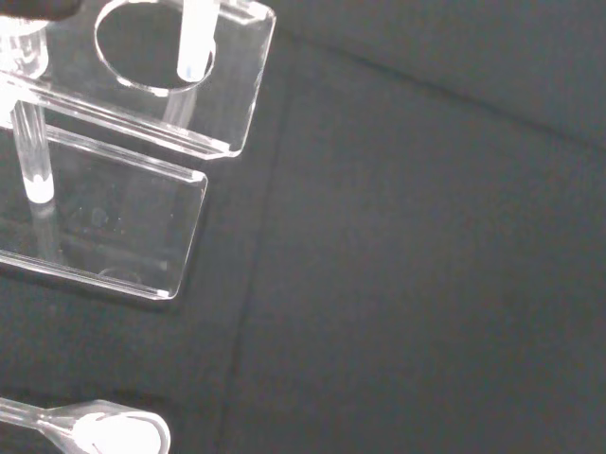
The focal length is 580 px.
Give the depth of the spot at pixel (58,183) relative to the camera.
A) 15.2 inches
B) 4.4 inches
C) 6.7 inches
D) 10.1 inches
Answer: A
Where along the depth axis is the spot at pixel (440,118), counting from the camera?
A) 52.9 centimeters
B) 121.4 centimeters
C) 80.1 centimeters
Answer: A
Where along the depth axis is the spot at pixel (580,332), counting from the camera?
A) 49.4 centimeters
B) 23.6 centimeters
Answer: A
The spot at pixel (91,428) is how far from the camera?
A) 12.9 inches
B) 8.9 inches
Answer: A
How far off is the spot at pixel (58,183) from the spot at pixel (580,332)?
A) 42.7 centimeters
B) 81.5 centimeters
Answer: A
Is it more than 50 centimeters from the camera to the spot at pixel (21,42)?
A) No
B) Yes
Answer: A
